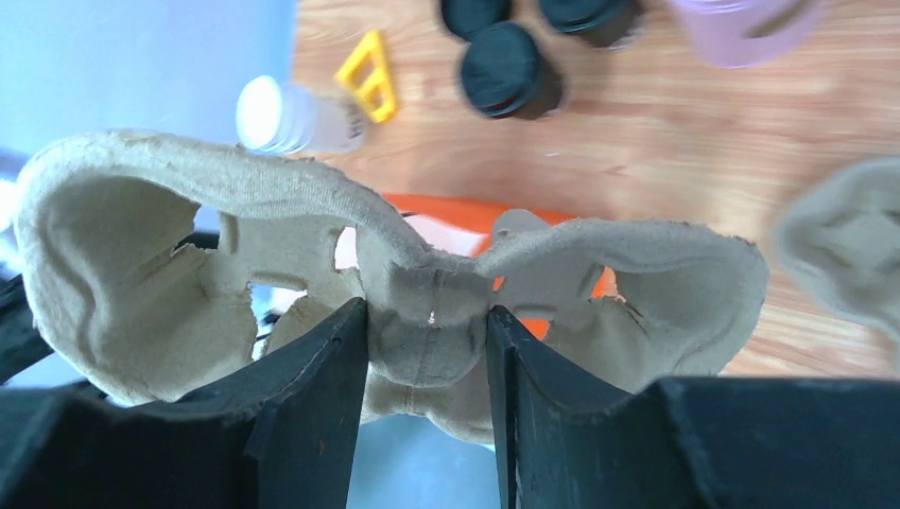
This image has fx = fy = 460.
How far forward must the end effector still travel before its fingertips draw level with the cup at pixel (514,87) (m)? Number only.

0.302

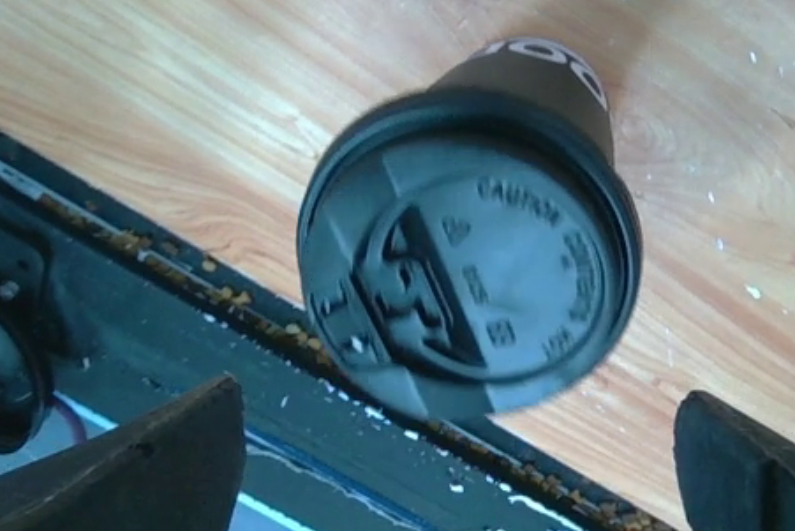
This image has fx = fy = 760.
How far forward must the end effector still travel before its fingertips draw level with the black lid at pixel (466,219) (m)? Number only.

0.046

